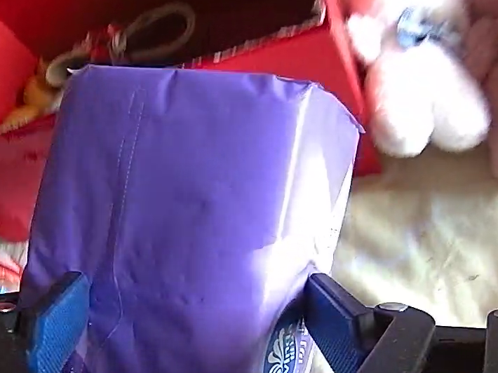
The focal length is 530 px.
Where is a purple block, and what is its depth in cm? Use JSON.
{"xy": [193, 190], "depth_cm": 12.4}
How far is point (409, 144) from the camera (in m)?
0.246
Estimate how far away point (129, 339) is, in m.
0.125
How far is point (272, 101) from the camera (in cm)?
12.3
